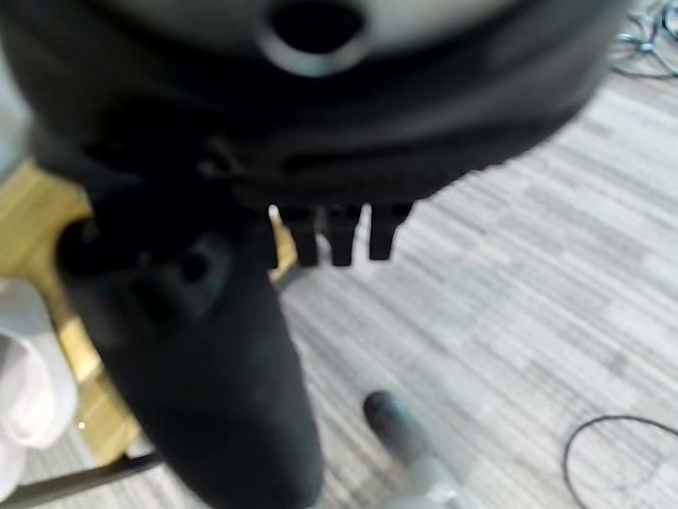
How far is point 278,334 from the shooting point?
93 mm

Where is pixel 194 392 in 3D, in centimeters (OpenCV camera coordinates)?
(-3.6, 3.1, 7.9)

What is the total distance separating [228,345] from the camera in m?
0.078

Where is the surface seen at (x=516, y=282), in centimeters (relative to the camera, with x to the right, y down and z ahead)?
(31.9, 3.1, 57.4)

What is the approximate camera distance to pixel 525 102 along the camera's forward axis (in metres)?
0.048

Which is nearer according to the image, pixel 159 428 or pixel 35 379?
pixel 159 428

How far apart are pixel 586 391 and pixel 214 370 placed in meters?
0.626

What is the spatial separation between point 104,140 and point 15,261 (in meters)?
0.546

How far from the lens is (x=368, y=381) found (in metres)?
0.562

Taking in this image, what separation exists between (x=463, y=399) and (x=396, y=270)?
0.248 metres

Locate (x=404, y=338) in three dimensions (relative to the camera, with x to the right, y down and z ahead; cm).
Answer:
(11.7, 13.2, 57.3)

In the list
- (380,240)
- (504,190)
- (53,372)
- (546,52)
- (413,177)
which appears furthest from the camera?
(504,190)

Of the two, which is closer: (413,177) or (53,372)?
(413,177)

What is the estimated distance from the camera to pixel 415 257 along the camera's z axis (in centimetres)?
62.3

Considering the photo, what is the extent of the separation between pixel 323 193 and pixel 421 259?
574 mm

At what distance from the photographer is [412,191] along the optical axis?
7.1 centimetres

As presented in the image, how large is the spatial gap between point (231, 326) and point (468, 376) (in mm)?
543

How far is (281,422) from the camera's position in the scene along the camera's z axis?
97 mm

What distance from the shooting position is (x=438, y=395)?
53.1 cm

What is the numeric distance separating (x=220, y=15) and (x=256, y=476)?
11.3 centimetres

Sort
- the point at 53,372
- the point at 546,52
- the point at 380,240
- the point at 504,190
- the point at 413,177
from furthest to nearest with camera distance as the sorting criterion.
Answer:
the point at 504,190 → the point at 53,372 → the point at 380,240 → the point at 413,177 → the point at 546,52

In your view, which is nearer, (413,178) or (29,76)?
(29,76)

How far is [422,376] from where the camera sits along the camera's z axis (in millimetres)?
545
